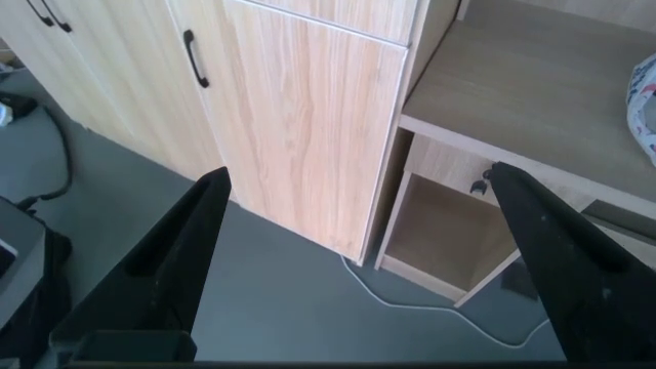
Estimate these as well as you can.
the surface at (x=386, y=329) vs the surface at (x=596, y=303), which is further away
the surface at (x=386, y=329)

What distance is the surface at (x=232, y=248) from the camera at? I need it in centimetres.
about 113.7 cm

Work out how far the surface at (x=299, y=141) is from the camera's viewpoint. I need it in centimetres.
about 70.2 cm

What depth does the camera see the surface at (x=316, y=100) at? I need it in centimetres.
about 59.3 cm

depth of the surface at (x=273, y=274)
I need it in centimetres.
about 109.0 cm

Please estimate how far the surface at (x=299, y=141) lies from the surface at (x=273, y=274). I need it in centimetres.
about 54.6 cm

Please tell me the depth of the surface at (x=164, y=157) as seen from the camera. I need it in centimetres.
about 110.7 cm

